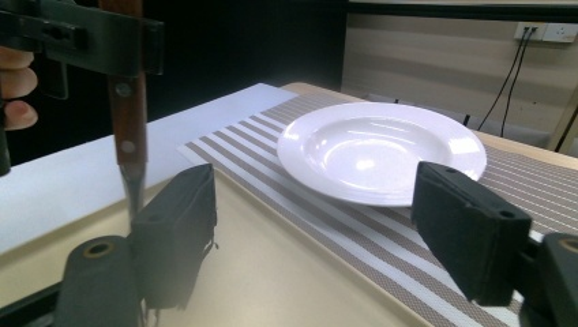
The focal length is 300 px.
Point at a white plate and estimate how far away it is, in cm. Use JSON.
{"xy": [353, 146], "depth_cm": 36.6}
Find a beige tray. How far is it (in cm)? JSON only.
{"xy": [273, 282], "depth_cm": 22.0}
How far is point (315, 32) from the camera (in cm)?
112.1
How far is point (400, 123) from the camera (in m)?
0.37
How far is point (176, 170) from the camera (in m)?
0.36
